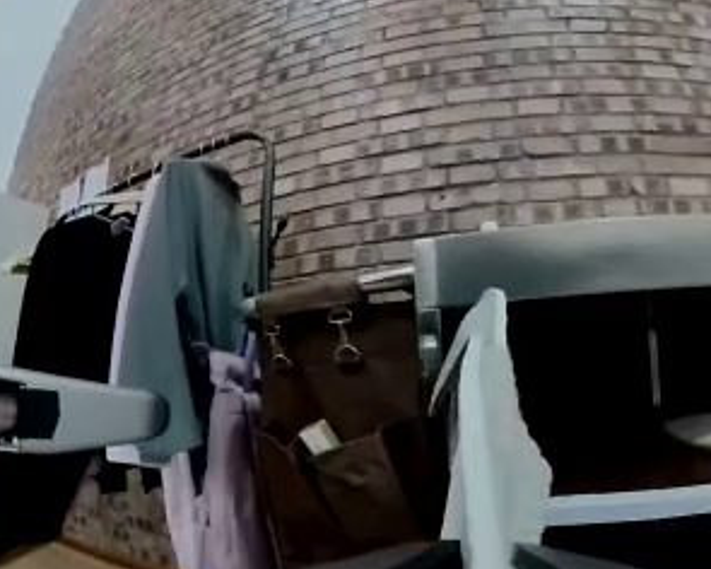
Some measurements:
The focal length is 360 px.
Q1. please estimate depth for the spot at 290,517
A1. 45.1 cm

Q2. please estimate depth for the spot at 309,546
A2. 43.8 cm

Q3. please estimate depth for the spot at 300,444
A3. 40.5 cm

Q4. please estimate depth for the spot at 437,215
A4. 89.4 cm

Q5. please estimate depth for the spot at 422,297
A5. 38.6 cm

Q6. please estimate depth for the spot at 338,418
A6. 44.8 cm

